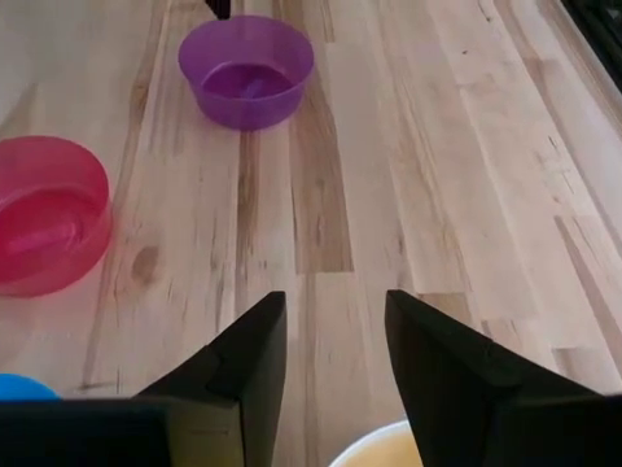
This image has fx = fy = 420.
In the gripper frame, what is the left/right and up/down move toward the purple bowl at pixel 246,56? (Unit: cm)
left: 6.8 cm; up: 7.7 cm
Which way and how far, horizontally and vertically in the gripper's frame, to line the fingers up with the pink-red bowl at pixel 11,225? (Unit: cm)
left: 22.9 cm; down: 4.5 cm
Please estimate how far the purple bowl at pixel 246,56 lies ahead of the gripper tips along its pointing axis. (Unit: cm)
approx. 36.1 cm
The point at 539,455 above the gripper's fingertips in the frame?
no
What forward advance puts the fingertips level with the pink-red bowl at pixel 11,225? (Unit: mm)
approx. 198 mm
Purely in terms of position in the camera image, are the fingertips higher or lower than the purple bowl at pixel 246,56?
lower
